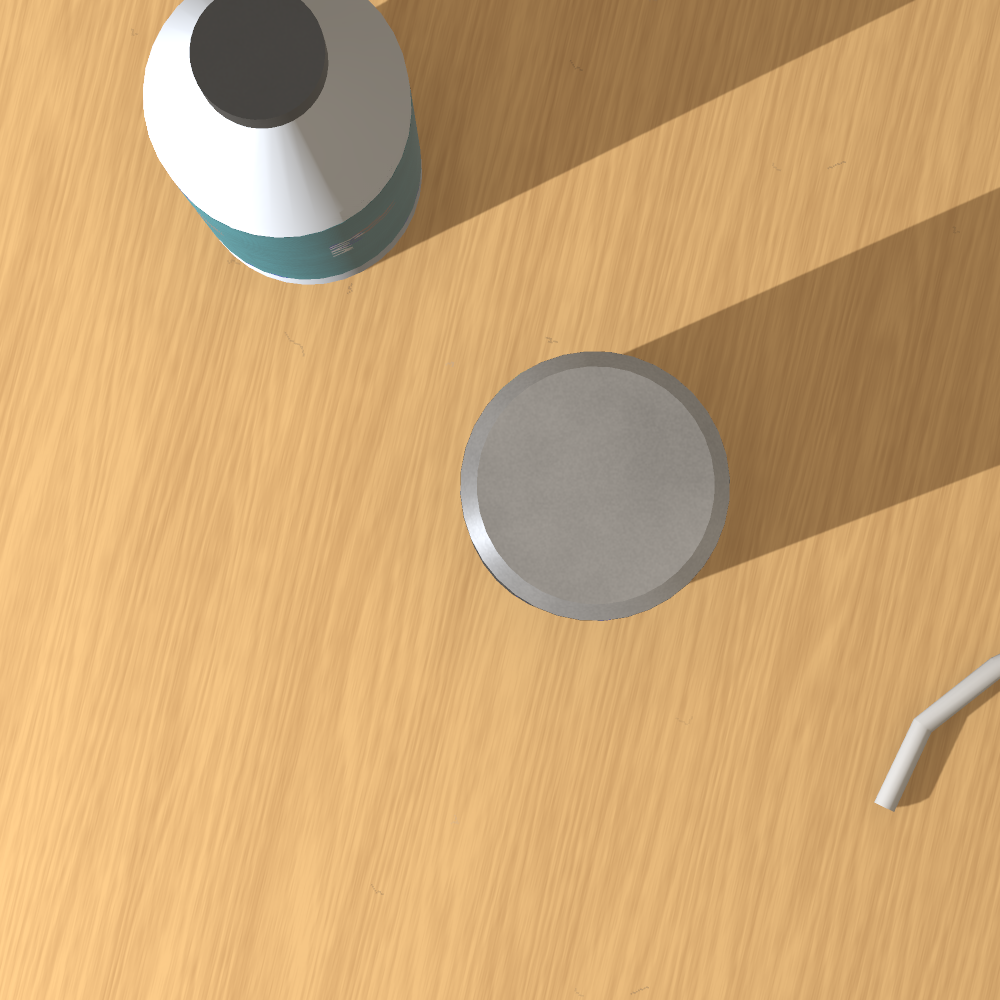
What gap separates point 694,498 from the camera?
0.741 meters

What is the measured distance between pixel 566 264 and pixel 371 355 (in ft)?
0.200

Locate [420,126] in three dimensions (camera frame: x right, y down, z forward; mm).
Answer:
(-23, -106, 866)

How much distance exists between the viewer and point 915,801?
86.1cm

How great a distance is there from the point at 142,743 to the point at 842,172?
25.6cm

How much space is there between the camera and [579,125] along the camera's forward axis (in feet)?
2.843

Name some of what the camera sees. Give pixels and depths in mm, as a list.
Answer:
- bottle (288, 131): 696 mm

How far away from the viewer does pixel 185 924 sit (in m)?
0.860

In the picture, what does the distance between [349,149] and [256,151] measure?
24 millimetres

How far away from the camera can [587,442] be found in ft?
2.433

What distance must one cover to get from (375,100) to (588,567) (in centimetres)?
12.4

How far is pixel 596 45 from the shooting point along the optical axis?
0.867 m

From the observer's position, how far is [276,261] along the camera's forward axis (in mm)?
807

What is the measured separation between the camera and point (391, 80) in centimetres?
72.3

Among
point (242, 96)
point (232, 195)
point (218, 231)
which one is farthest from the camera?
point (218, 231)

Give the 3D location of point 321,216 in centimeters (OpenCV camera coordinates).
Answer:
(-4.3, -6.8, 72.9)

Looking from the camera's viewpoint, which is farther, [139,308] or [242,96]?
[139,308]

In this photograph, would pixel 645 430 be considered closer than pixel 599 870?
Yes
